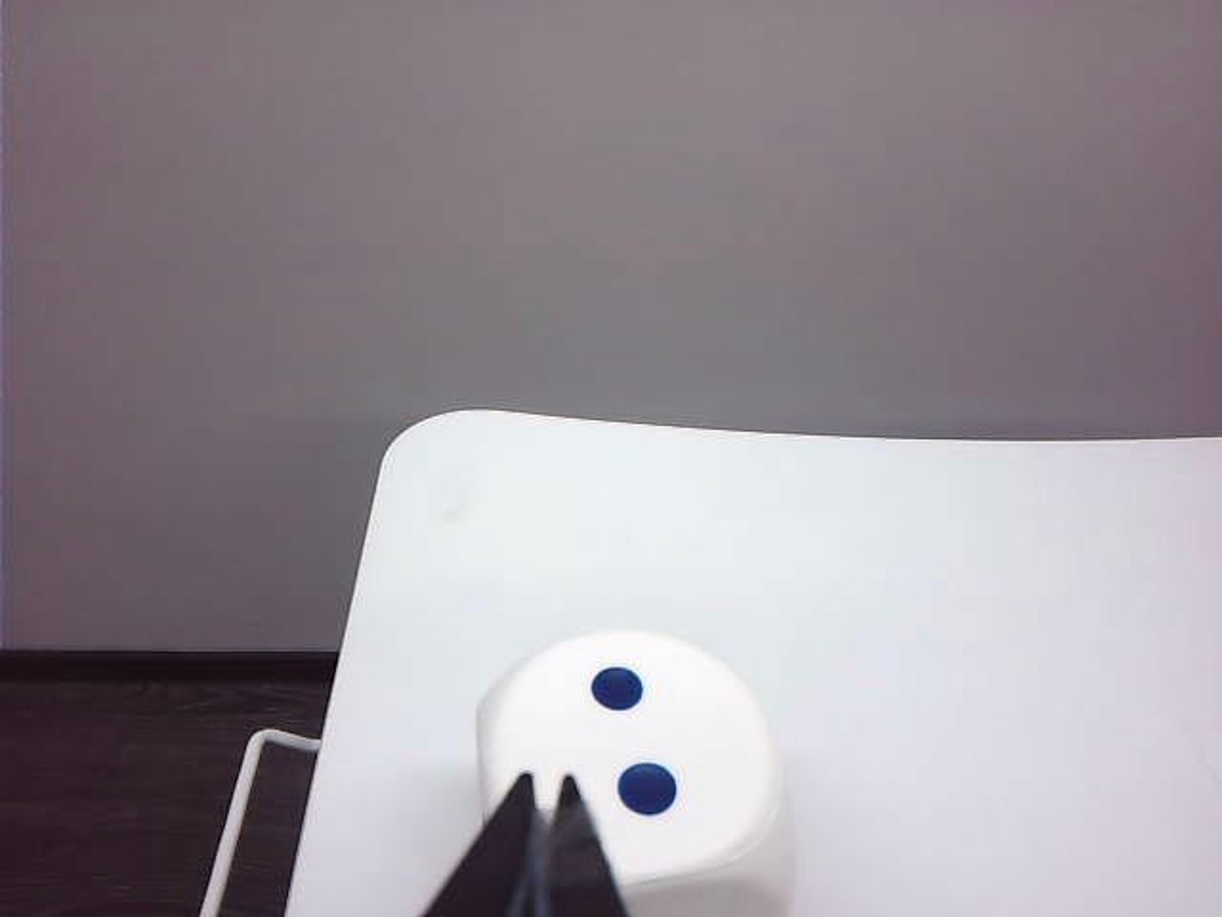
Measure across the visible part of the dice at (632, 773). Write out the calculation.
Physical size: about 7.9 cm
Edges: (480, 773), (781, 773)
Size in the image = 781 - 480 = 301 px
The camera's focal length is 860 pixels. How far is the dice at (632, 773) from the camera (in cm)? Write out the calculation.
Distance from the camera = focal length * physical size / size in the image = 860 * 7.9 / 301 = 22.6 cm
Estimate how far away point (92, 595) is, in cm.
103.8
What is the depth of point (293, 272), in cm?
78.5
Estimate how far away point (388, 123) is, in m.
0.708
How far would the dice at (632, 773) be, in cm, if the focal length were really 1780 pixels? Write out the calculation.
Distance from the camera = focal length * physical size / size in the image = 1780 * 7.9 / 301 = 46.7 cm
